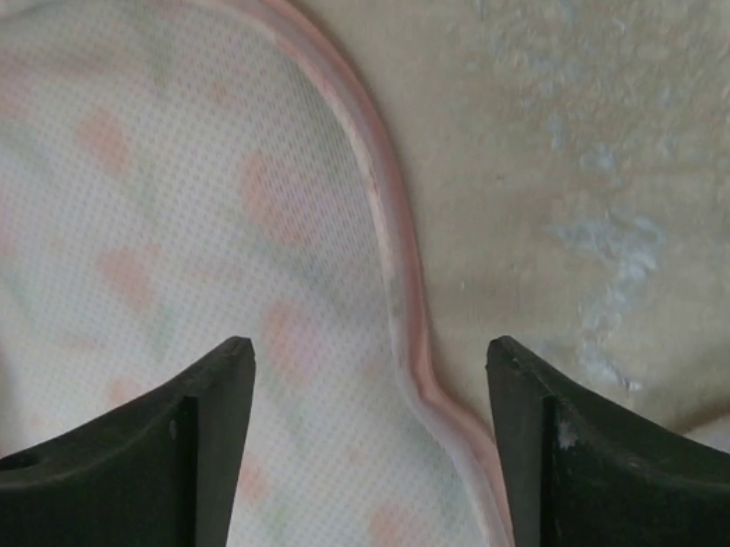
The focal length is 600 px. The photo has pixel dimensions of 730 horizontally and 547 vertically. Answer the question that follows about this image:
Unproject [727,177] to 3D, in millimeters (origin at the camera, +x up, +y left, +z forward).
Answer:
(25, -95, 154)

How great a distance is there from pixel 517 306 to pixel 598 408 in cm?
8.0

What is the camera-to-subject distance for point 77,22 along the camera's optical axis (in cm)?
18.8

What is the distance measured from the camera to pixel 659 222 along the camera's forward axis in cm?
16.0

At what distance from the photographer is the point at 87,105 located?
0.19 m

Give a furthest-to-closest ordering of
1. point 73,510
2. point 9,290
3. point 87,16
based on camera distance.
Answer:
point 9,290 → point 87,16 → point 73,510

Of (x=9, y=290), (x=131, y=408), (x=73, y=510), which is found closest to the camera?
(x=73, y=510)

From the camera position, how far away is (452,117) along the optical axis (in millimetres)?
168

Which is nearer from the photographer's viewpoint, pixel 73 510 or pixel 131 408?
pixel 73 510

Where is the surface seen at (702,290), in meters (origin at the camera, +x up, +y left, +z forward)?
(-0.005, -0.092, 0.161)

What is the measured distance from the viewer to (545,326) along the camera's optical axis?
17.4 cm

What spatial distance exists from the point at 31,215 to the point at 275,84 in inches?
3.92

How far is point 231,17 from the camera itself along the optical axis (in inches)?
6.90

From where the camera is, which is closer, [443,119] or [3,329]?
[443,119]

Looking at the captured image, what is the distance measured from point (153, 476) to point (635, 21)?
15.1 centimetres

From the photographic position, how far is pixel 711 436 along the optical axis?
154 mm

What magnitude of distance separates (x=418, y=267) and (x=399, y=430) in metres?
0.05

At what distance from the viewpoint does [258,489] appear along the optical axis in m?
0.21

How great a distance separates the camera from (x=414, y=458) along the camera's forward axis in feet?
0.63

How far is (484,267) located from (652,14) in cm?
7.8

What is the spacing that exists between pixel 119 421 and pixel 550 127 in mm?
128

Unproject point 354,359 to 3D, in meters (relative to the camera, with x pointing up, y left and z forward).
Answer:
(-0.027, 0.003, 0.191)

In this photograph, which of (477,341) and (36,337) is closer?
(477,341)
